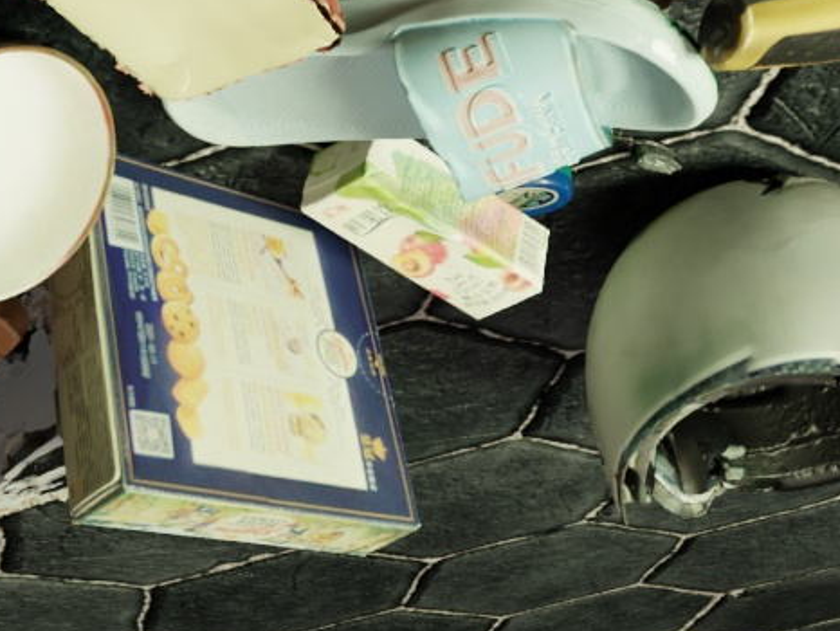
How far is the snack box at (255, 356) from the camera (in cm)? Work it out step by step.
Edges: (233, 191), (233, 542)
True size ≈ 17.2 cm
Size in pixels = 542 − 191 = 351 px
Focal length ≈ 1650 px
Distance from the camera = focal length × true size ÷ size in pixels = 1650 × 17.2 ÷ 351 = 80.9 cm
